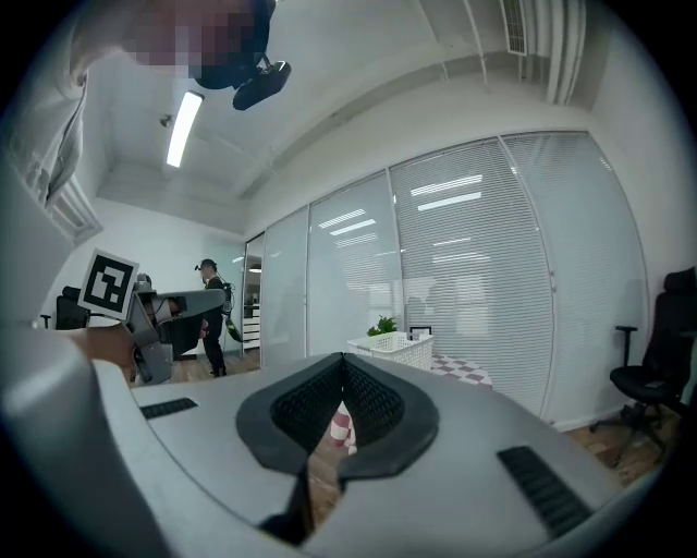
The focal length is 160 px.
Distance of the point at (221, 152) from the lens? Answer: Maybe 197.5cm.
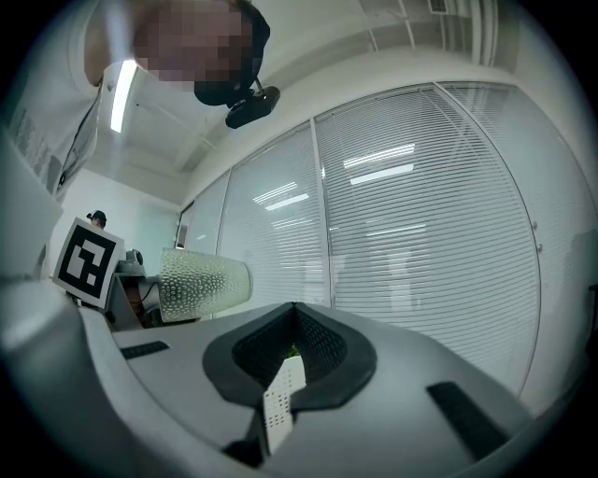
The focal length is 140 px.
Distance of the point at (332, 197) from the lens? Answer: Maybe 76.3cm.
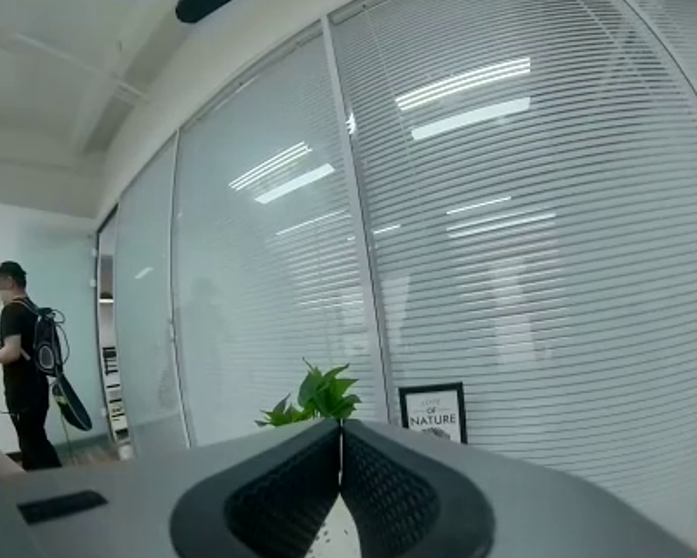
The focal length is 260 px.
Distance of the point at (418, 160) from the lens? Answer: Maybe 69.0cm.
